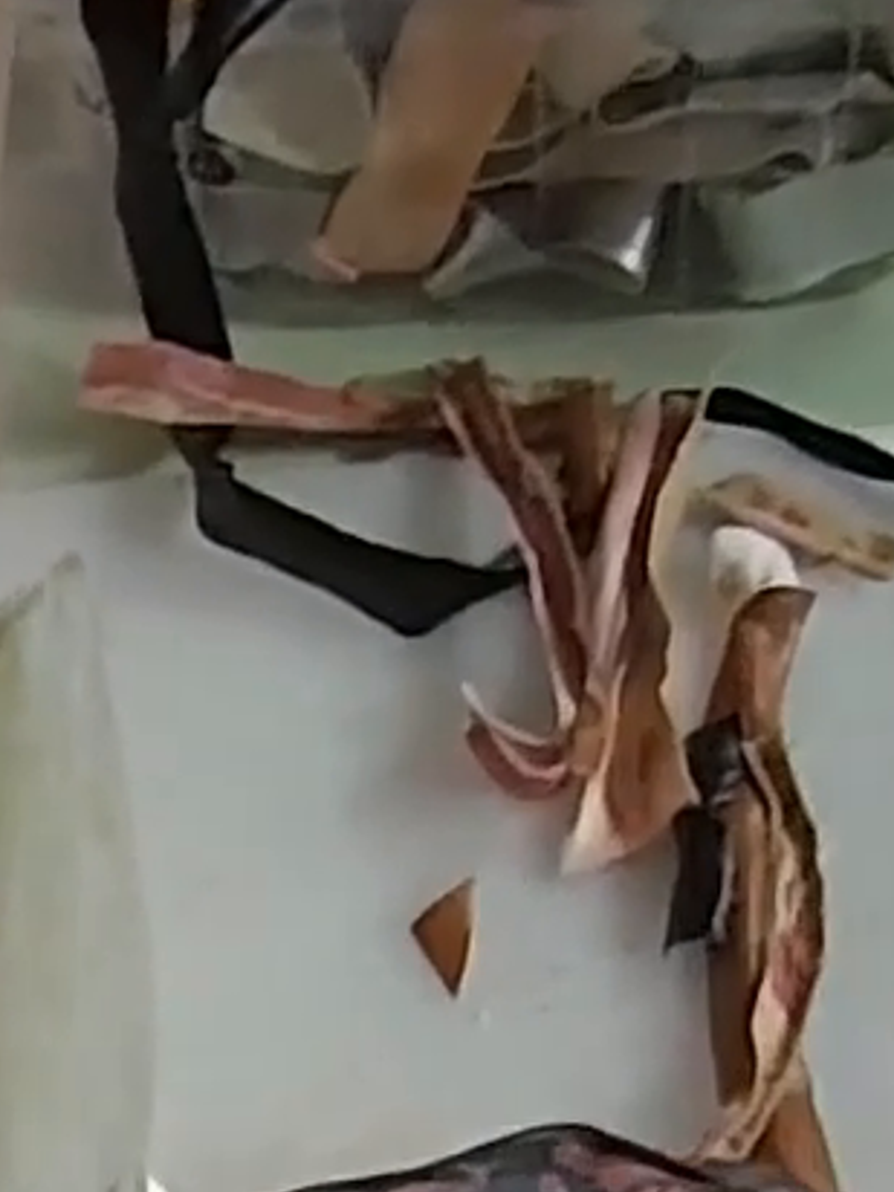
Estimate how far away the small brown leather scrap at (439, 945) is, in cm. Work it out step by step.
Endpoints: (456, 884), (455, 998)
Actual size: about 2.1 cm
Size in pixels = sqrt((456 - 455)^2 + (998 - 884)^2) = 114 px
Focal length: about 1840 px
Depth = focal length * actual size / size in pixels = 1840 * 2.1 / 114 = 33.9 cm
